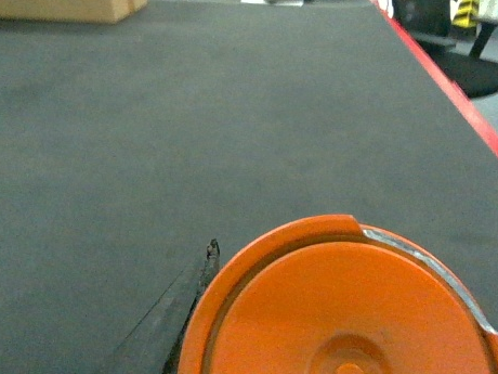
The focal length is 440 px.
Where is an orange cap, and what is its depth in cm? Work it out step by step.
Location: (348, 323)
Opposite edges: (194, 311), (482, 311)
Size in the image = 482 − 194 = 288 px
Actual size ≈ 4.4 cm
Depth = focal length × actual size ÷ size in the image = 440 × 4.4 ÷ 288 = 6.7 cm
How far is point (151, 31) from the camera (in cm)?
110.7
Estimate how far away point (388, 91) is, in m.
0.804
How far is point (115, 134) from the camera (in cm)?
62.2
